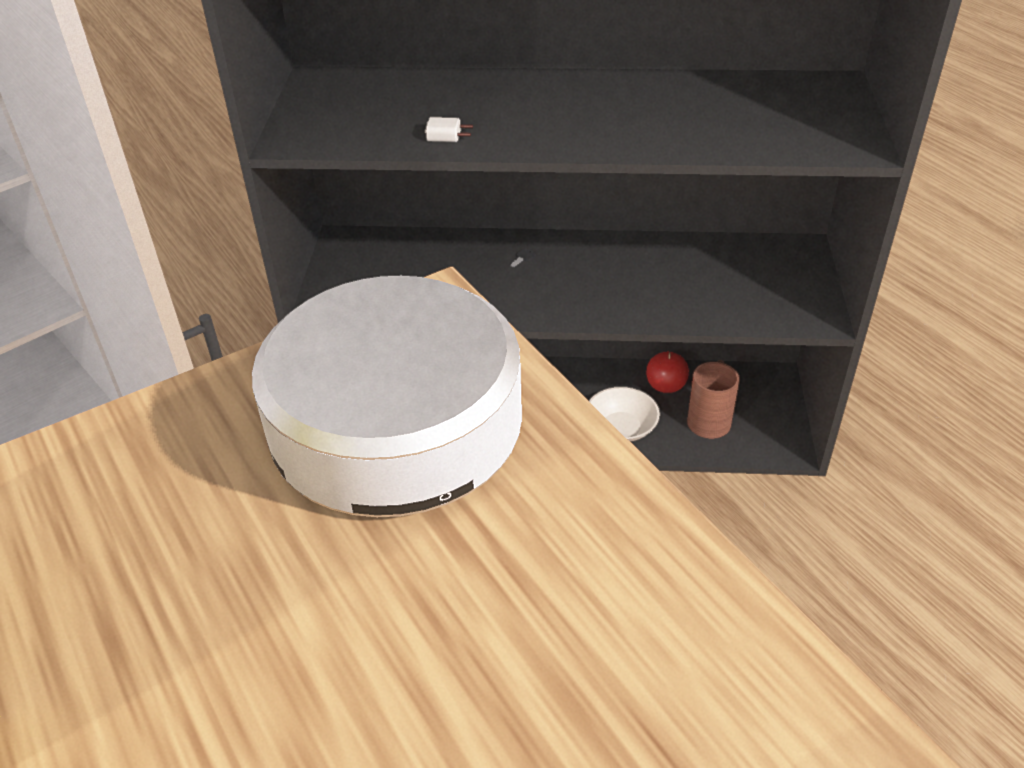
> I need to know: is the can at x=389, y=395 nearer the camera than the surface at x=776, y=145 is? Return a boolean.
True
> I need to know: is the surface at x=79, y=742 nearer the camera than the surface at x=782, y=582 is? Return a boolean.
True
> I need to know: is the surface at x=186, y=104 nearer the camera than the surface at x=361, y=482 is? Return a boolean.
False
